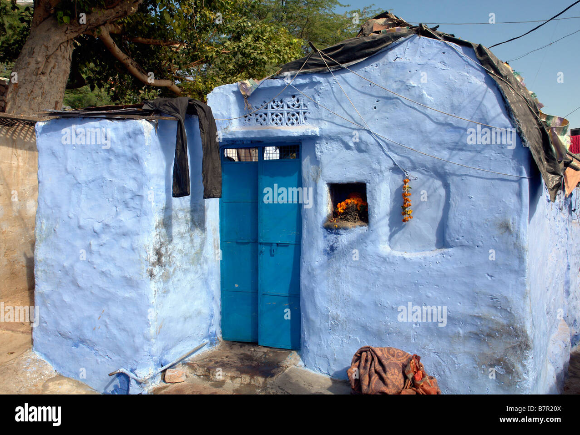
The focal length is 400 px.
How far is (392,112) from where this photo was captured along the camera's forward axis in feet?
15.0

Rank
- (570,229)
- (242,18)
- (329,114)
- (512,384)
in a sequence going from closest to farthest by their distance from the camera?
(512,384) → (329,114) → (570,229) → (242,18)

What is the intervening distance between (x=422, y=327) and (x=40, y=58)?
7646 millimetres

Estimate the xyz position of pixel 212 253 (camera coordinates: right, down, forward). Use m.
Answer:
(-1.08, 0.50, 5.54)

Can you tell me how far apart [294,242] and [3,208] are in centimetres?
529

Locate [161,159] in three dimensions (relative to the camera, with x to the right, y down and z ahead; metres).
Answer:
(-1.54, -0.69, 4.79)

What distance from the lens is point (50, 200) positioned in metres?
5.21

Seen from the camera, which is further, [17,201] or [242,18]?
[242,18]

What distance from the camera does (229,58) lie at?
387 inches

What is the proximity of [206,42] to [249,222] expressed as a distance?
22.0 feet

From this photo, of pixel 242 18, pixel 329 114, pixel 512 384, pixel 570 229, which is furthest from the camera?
pixel 242 18

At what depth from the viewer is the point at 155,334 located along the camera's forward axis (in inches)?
184

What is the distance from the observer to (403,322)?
4522 millimetres

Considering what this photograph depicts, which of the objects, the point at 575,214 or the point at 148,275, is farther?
the point at 575,214

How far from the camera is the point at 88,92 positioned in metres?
15.8

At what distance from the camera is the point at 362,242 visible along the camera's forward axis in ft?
15.4

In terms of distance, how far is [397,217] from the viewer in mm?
4608

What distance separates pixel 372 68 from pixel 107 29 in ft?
19.7

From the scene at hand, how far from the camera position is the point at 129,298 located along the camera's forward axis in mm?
4732

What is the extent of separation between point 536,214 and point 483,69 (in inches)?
65.9

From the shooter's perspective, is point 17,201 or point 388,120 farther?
point 17,201

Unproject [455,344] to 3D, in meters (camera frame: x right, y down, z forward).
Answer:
(1.79, 1.37, 4.31)
